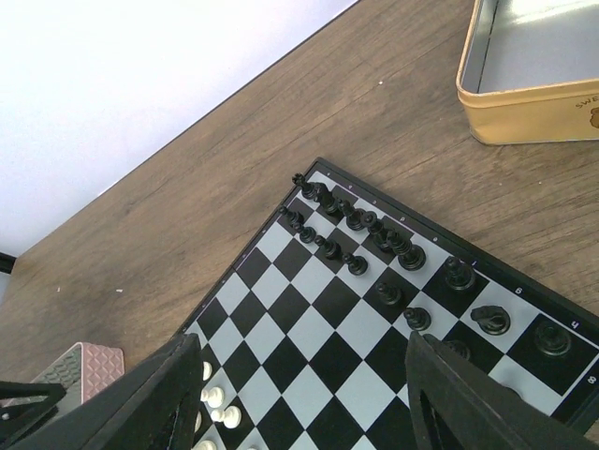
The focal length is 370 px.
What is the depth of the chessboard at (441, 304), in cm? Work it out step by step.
Real size ≈ 30.6 cm
Endpoints: (199, 304), (574, 304)
Size in pixels = 574 - 199 = 375 px
Depth = focal length × real size / size in pixels = 370 × 30.6 / 375 = 30.2 cm
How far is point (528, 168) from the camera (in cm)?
26.6
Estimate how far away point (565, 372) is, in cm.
19.3
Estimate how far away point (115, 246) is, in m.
0.557
